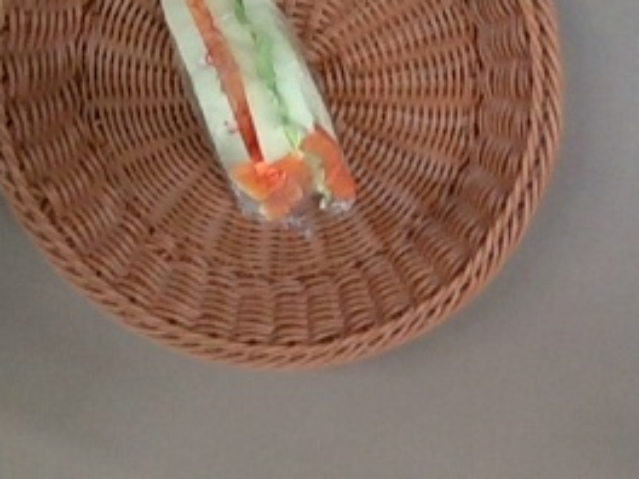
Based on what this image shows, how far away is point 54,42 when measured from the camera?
0.50 metres

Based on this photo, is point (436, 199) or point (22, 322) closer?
point (436, 199)

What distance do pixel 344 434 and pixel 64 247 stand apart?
0.21 m

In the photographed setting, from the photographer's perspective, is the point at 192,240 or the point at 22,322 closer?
the point at 192,240

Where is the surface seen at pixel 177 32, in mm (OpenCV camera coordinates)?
(-66, -98, 448)

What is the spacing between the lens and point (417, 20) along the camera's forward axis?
485mm

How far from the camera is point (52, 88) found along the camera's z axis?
0.50 m

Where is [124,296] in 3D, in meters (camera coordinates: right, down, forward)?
(-0.103, 0.030, 0.512)

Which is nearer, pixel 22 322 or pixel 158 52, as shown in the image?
pixel 158 52

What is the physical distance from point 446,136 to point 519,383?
0.17 metres

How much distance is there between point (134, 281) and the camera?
1.712ft

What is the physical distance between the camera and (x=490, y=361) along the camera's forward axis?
0.56 m

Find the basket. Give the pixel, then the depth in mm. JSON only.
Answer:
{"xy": [434, 209], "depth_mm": 521}

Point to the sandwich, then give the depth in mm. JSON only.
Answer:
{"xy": [250, 83], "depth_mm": 415}

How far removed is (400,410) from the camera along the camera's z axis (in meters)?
0.58

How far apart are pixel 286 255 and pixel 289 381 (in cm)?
9.0

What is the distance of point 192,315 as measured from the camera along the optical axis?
0.52 meters

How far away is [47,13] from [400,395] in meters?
0.30

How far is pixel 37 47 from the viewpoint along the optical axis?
1.607ft
